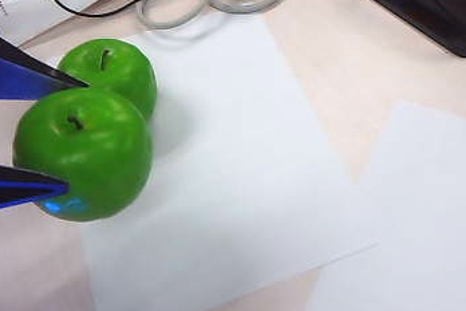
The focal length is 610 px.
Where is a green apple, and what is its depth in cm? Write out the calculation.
Pixel: (82, 137)
Edge pixels: (51, 94), (119, 210)
Span in the image = √((119 - 51)² + (210 - 94)²) = 134 px
Real span ≈ 8.0 cm
Depth = focal length · real span / span in the image = 610 · 8.0 / 134 = 36.4 cm
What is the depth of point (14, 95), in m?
0.39
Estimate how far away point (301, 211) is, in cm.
46.7
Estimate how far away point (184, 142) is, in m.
0.51
